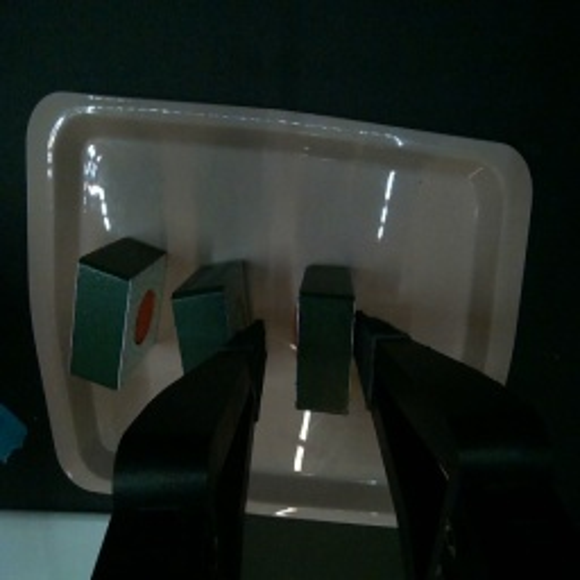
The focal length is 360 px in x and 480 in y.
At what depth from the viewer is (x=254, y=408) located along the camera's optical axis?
0.12m

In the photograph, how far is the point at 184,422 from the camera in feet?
0.26

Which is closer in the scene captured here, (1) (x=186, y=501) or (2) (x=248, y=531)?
(1) (x=186, y=501)

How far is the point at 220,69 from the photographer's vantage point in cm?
15.1

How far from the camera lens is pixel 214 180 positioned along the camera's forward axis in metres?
0.16

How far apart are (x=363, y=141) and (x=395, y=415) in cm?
8.6

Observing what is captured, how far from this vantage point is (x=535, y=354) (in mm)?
174

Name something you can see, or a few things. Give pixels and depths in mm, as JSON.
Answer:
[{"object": "plate", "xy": [454, 171], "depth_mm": 155}]

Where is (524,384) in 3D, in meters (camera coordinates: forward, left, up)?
(0.178, -0.118, -0.035)

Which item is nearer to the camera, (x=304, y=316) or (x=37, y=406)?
(x=304, y=316)

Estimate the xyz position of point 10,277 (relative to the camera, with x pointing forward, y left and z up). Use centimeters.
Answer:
(17.7, 14.3, 0.5)

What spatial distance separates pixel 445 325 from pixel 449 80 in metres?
0.08

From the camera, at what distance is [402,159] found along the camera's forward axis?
154 millimetres

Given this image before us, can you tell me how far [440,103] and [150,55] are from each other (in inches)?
4.92

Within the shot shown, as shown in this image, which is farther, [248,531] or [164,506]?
[248,531]

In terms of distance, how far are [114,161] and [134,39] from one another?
4.0 centimetres

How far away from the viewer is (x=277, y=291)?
172mm

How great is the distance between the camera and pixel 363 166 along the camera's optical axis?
0.16m
